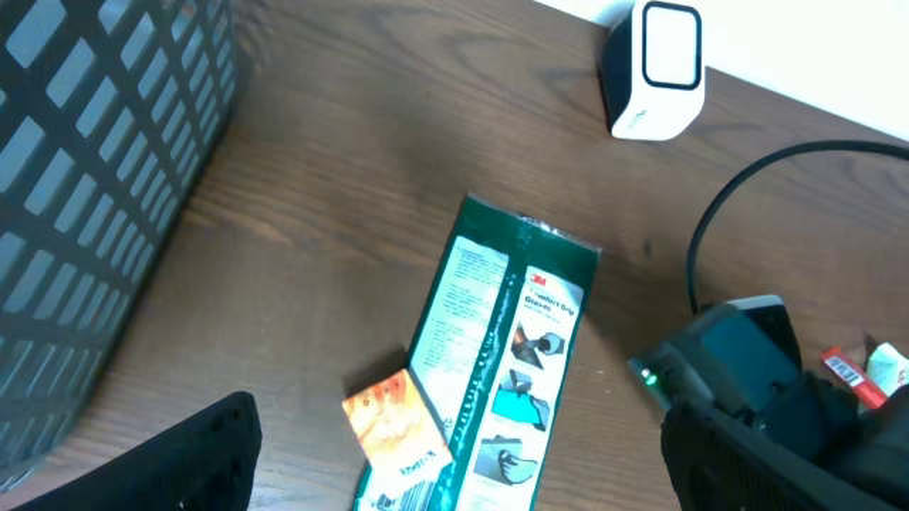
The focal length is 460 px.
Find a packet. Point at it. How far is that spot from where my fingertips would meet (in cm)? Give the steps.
Where the fingertips would meet: at (454, 420), depth ≈ 9.5 cm
Packet: at (500, 320), depth ≈ 40.2 cm
Ahead = object depth − fingertip depth = 40.2 − 9.5 = 30.7 cm
Right of the fingertips ≈ 3.7 cm
Down from the fingertips ≈ 2.1 cm
Straight-line distance = √(ahead² + right² + down²) = √(30.7² + 3.7² + 2.1²) = 31.0 cm
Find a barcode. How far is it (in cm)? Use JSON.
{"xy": [834, 362], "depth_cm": 48.7}
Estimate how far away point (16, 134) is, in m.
0.16
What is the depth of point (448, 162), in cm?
44.4
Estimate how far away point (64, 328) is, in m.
0.24
